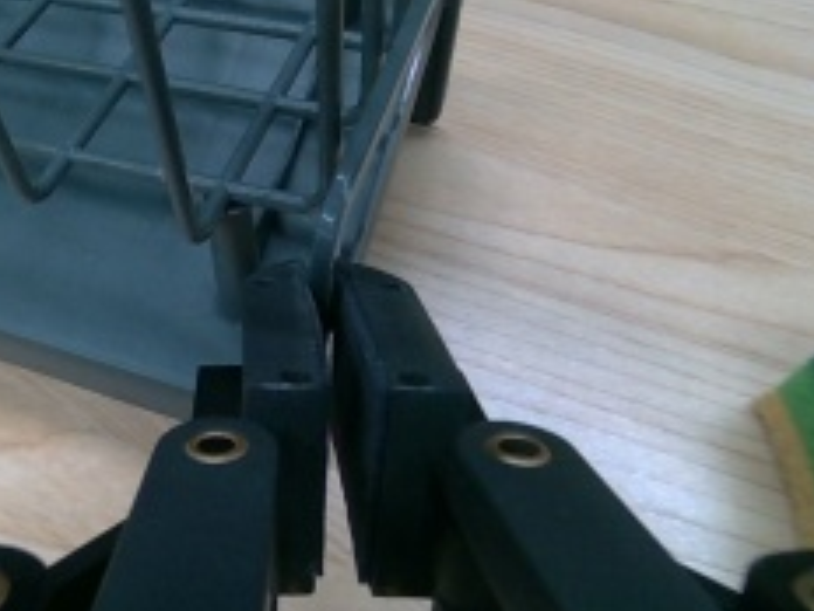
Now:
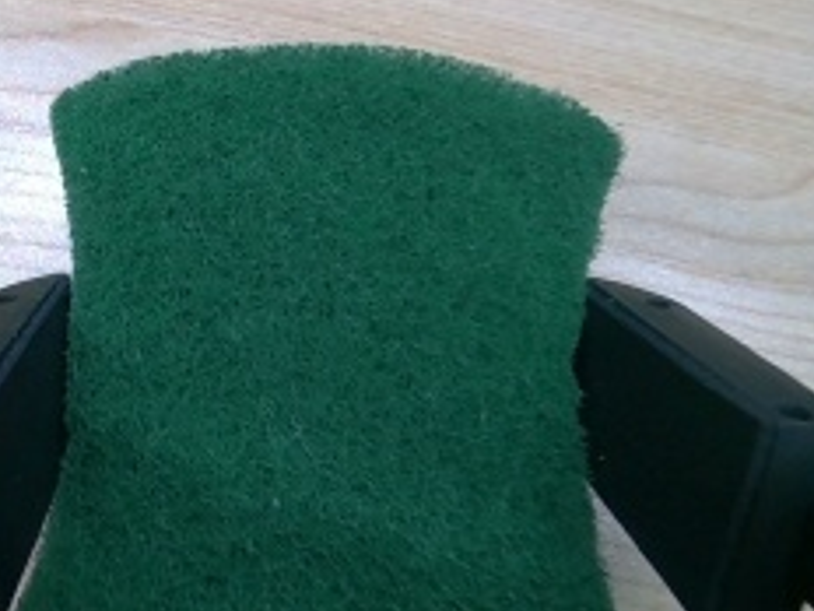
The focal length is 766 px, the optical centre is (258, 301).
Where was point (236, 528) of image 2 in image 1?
out of view
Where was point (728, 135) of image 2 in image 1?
out of view
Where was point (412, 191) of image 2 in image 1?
out of view
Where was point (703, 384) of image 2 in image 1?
on the gripper
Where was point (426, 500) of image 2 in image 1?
out of view
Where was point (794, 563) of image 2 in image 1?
on the gripper
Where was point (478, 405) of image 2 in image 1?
out of view
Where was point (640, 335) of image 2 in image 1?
on the gripper
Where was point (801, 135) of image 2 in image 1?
out of view
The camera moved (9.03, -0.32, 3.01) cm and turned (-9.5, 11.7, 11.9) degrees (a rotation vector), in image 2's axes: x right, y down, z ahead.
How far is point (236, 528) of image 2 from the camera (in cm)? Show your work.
In image 1: out of view, so can't triangulate
Depth by eye ≈ 7.7 cm
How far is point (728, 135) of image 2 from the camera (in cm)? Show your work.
In image 1: out of view, so can't triangulate
Depth by eye ≈ 13.1 cm
